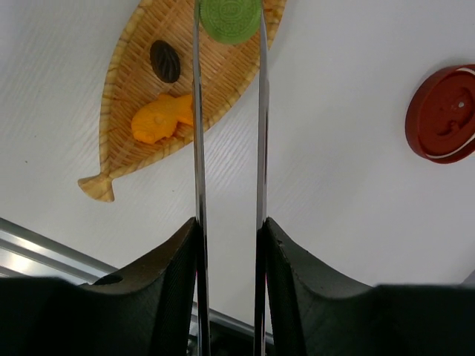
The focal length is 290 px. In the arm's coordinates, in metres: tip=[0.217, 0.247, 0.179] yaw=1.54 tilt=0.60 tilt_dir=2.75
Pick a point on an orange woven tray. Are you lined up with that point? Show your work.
Orange woven tray: at (127, 73)
Where the gripper would land, going straight down: (195, 151)
Offset right in the picture ≈ -0.057 m
Offset up in the picture ≈ 0.074 m
Picture right, in the arm's axes = (cos(yaw), sin(yaw)) = (cos(1.54), sin(1.54)) = (0.031, 1.000)
Picture up, in the arm's axes = (-sin(yaw), cos(yaw)) = (-1.000, 0.031)
Move = offset right * picture right + offset up * picture up = -0.057 * (0.031, 1.000) + 0.074 * (-1.000, 0.031) = (-0.076, -0.055) m
New position = tip + move = (0.217, 0.247) + (-0.076, -0.055) = (0.141, 0.192) m
Distance to move = sqrt((-0.076)^2 + (-0.055)^2) = 0.094 m
Lined up (within 0.02 m)? 0.094 >= 0.02, so no
